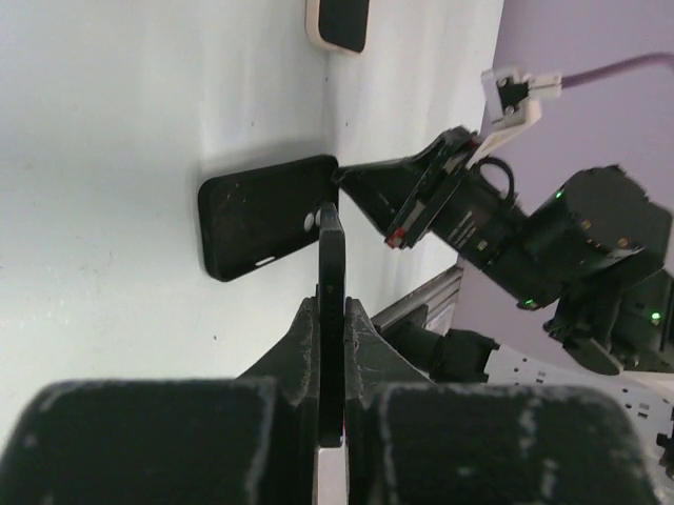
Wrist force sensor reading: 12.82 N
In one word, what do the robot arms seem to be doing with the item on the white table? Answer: Handling
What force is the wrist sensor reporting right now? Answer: 12.82 N
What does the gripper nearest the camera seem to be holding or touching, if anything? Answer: The edge of a black phone case
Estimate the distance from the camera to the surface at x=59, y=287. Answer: 21.1 cm
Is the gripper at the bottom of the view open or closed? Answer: The gripper looks closed.
